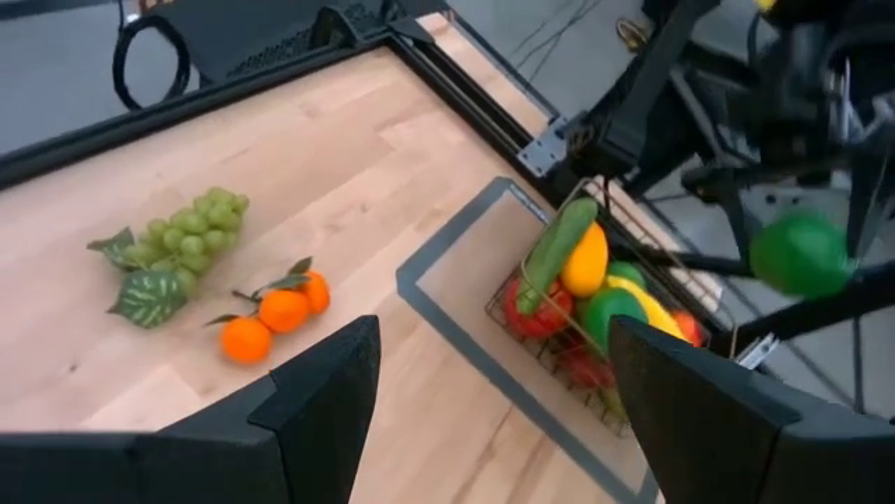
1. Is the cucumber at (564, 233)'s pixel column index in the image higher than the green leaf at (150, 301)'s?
yes
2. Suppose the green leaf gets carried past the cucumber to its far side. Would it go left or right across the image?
right
